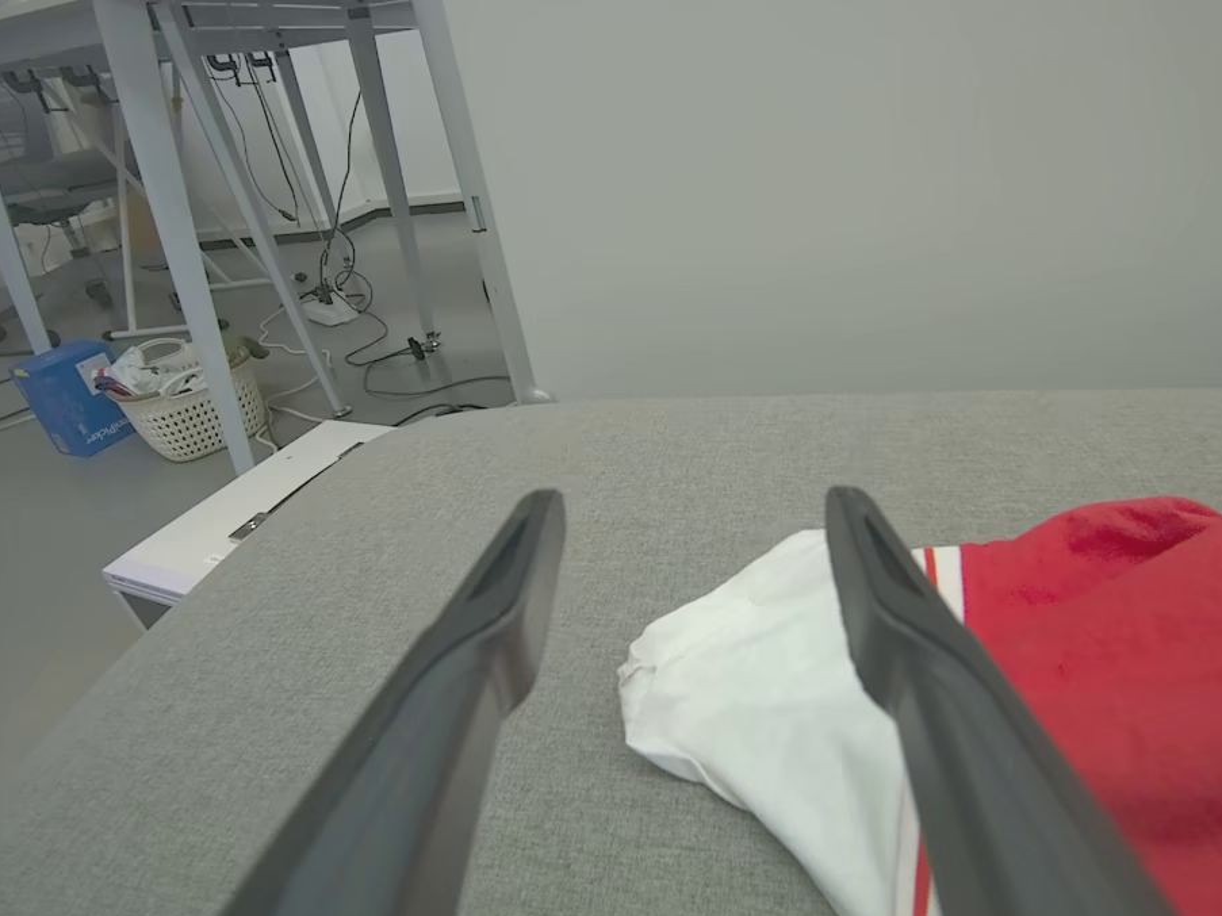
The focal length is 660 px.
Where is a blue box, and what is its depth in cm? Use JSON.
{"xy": [81, 417], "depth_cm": 130.3}
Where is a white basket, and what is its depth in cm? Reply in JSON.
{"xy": [177, 428], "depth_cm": 121.9}
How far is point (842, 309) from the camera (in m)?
0.623
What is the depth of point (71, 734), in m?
0.273
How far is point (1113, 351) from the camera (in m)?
0.581
